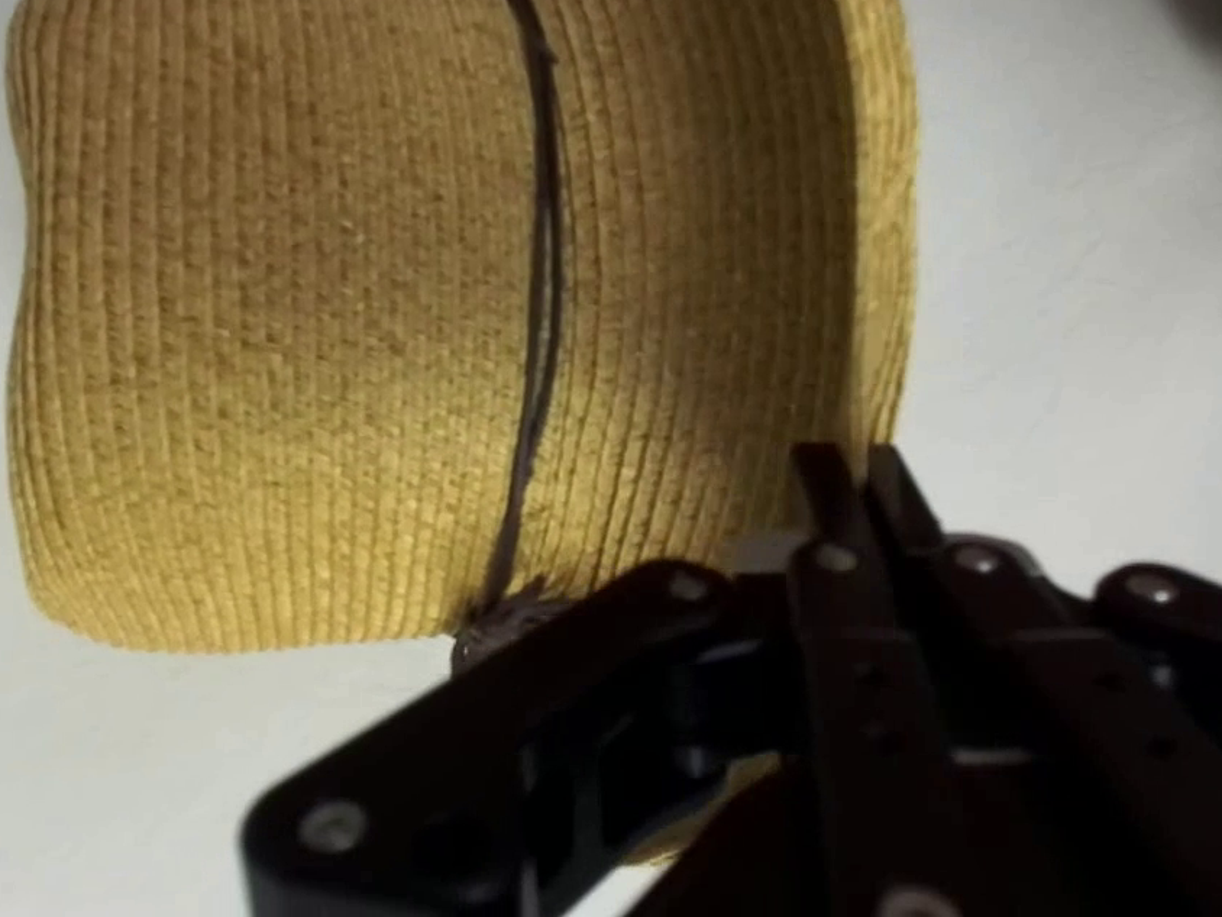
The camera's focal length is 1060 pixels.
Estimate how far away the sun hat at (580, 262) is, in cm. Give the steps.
Real span ~ 14.1 cm
Opposite edges: (25, 262), (911, 262)
Span in the image = 911 - 25 = 886 px
Distance from the camera = focal length * real span / span in the image = 1060 * 14.1 / 886 = 16.9 cm
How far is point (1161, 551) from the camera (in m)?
0.521
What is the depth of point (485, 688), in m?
0.102
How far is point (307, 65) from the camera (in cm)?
18.0
